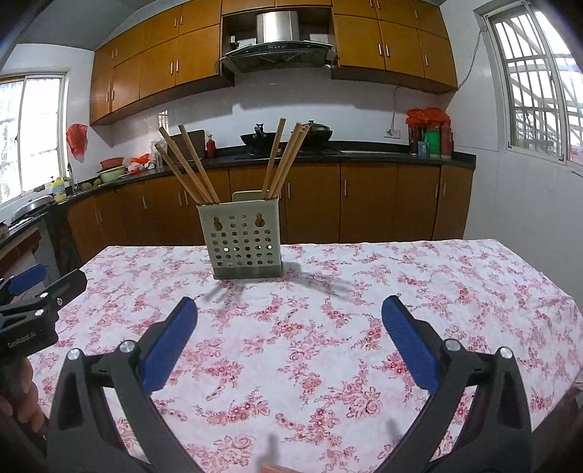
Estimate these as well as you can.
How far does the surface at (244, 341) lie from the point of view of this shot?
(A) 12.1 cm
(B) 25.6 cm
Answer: B
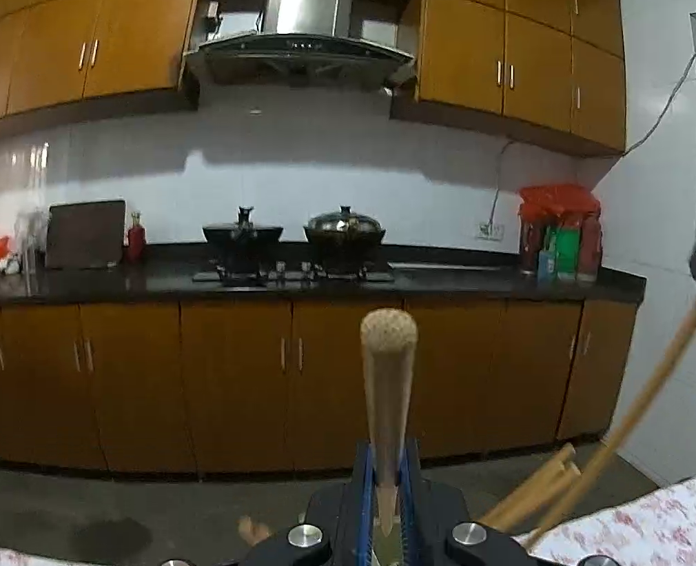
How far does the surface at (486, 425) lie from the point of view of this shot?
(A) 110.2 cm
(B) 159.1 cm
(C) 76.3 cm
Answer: B
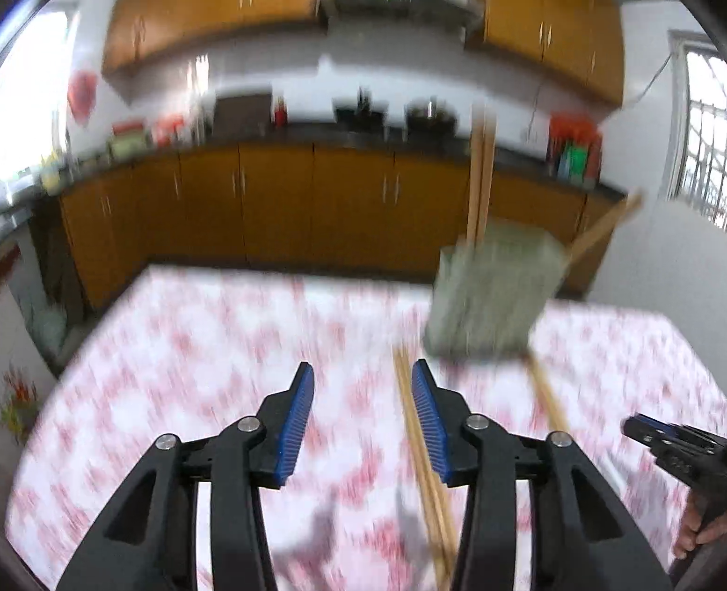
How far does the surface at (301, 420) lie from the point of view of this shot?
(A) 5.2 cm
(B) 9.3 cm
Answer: B
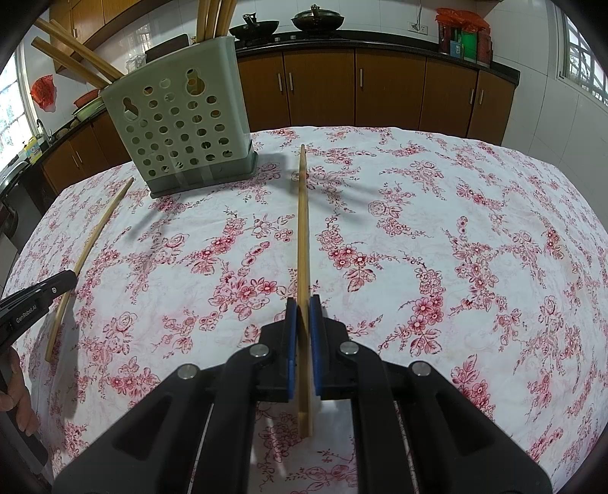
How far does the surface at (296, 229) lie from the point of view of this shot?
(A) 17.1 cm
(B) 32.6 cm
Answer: A
